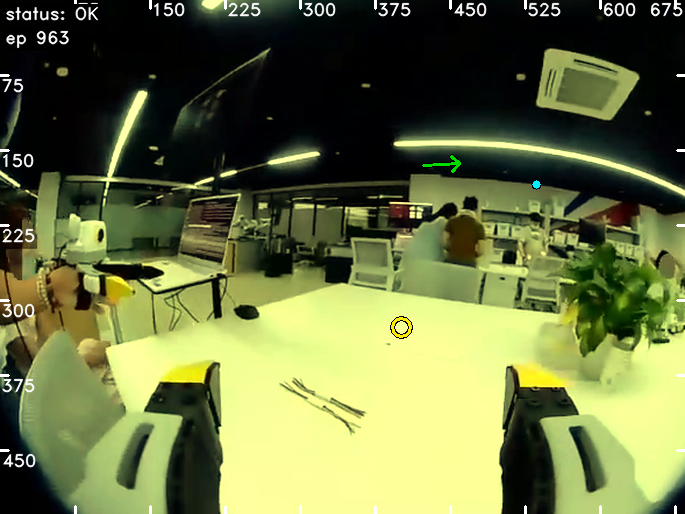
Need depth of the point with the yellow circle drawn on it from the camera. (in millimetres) Around 755 millimeters
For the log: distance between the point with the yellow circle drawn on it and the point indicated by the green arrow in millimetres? Around 5234 millimeters
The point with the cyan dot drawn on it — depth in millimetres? Around 4093 millimeters
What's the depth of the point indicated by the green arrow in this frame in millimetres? Around 4773 millimeters
